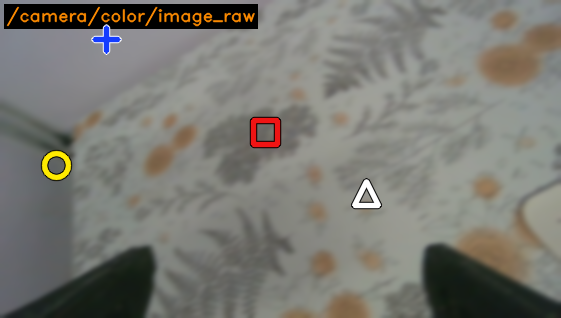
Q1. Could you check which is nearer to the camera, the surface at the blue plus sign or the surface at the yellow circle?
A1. surface at the blue plus sign

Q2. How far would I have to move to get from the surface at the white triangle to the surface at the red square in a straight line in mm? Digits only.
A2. 121

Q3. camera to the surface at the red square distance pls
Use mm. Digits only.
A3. 302

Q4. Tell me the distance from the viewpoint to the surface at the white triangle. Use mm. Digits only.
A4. 242

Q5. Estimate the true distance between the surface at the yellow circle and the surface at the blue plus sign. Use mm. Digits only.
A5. 204

